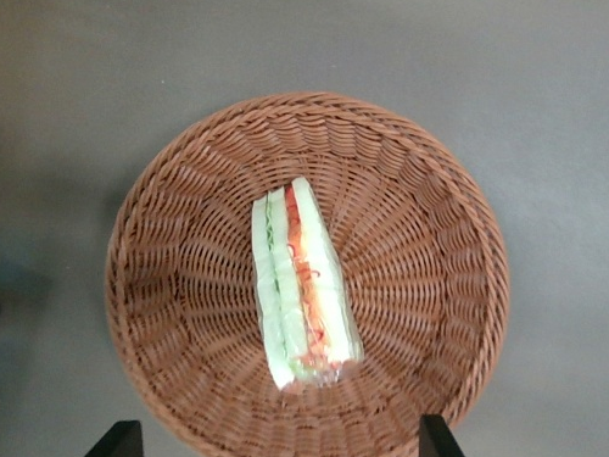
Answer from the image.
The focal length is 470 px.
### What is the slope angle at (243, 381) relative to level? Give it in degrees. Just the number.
3

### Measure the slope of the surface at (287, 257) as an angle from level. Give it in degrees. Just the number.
45

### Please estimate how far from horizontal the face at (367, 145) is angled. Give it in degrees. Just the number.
62

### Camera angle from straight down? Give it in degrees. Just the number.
8

